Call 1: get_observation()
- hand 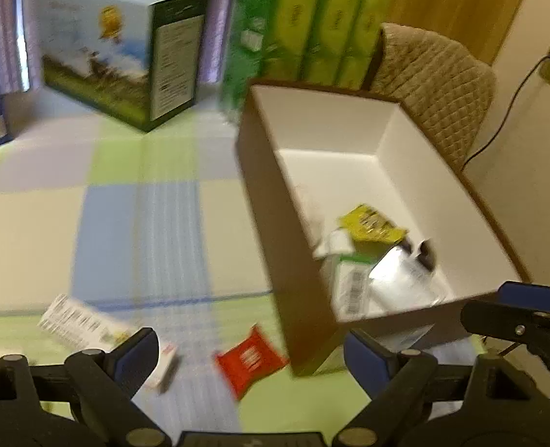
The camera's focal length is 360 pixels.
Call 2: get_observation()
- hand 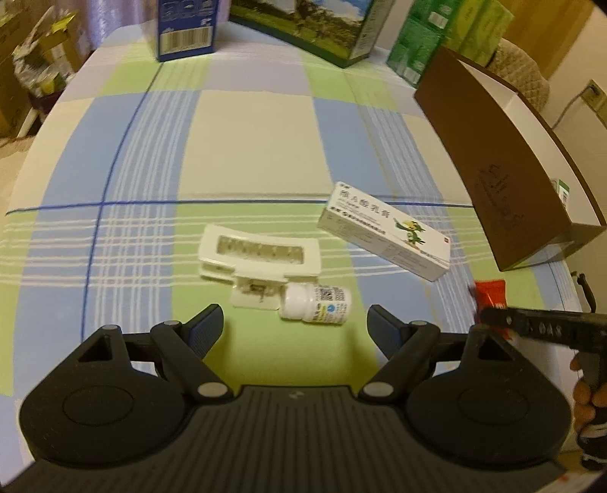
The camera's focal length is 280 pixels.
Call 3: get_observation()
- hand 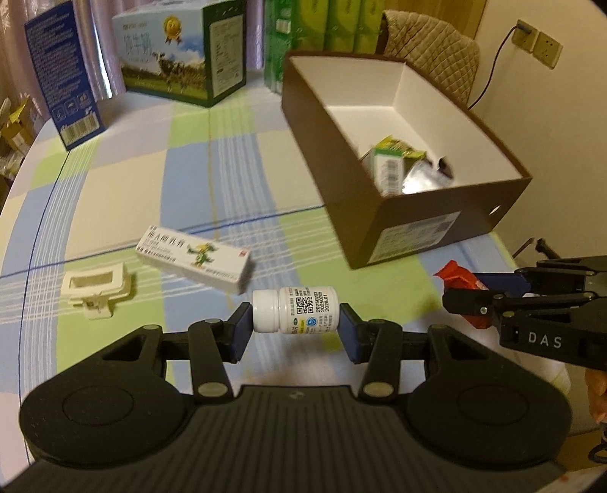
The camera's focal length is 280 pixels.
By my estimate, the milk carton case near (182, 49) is 0.382 metres from the camera.
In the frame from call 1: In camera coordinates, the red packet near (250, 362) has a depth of 0.294 metres.
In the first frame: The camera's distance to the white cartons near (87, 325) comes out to 0.277 metres.
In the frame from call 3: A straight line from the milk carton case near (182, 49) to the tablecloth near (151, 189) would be 0.265 metres long.
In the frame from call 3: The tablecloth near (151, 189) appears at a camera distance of 0.352 metres.
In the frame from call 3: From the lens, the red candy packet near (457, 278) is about 0.182 metres away.
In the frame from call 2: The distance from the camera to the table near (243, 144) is 0.274 metres.
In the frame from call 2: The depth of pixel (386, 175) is 0.304 metres.
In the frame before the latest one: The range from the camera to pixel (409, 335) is 0.099 metres.
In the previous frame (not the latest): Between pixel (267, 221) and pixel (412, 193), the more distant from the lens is pixel (412, 193).
